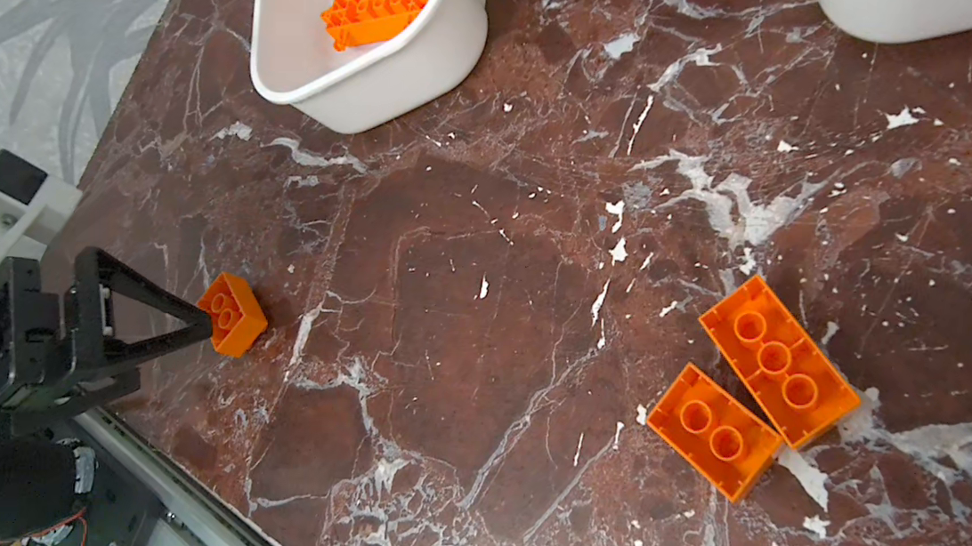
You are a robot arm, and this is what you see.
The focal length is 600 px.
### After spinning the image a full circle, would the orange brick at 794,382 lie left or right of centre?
Right.

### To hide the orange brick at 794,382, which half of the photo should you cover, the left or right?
Right.

